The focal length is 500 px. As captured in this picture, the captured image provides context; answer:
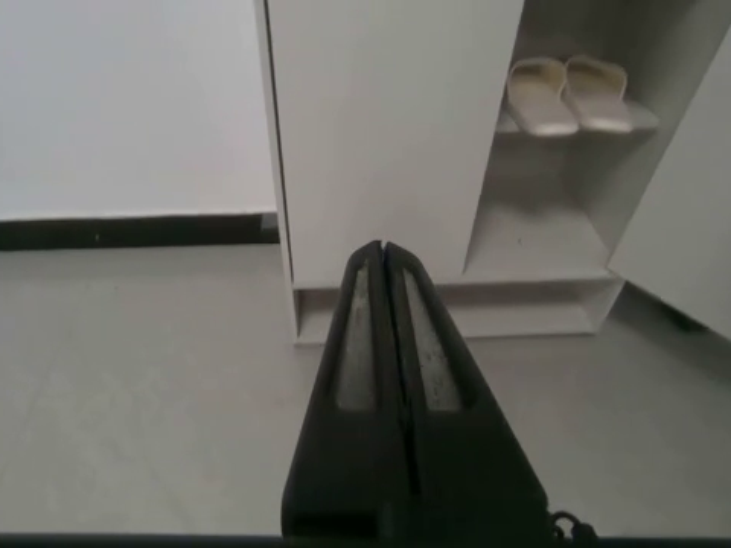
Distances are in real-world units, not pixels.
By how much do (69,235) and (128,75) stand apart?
0.338 meters

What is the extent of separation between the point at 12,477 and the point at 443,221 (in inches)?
25.24

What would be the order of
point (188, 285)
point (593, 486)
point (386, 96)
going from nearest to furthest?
point (386, 96) < point (593, 486) < point (188, 285)

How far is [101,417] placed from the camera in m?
0.679

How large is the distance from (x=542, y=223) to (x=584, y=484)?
388 mm

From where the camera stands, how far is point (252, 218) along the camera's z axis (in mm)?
909

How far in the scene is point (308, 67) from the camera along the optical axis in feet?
1.574

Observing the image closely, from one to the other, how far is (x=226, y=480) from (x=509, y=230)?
54.9 cm

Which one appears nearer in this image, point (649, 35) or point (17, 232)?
point (649, 35)

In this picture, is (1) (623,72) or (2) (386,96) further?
(1) (623,72)

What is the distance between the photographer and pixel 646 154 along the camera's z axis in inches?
26.36

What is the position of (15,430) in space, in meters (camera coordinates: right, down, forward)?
(-0.482, 0.215, 0.661)

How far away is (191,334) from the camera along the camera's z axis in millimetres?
793

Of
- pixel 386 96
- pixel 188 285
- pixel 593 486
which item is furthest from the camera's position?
pixel 188 285

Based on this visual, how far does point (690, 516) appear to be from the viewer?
63.2 cm

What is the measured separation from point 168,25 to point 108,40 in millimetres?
91

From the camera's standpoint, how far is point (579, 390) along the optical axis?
758 mm

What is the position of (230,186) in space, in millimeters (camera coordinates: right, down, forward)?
(-237, -153, 869)

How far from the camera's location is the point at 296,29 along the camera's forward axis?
1.491 feet

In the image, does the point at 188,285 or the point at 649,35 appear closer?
the point at 649,35

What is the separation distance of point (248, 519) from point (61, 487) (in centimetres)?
24.6

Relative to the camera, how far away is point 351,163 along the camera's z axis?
0.558m

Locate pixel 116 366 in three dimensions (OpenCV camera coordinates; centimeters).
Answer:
(-38.0, 14.1, 74.3)
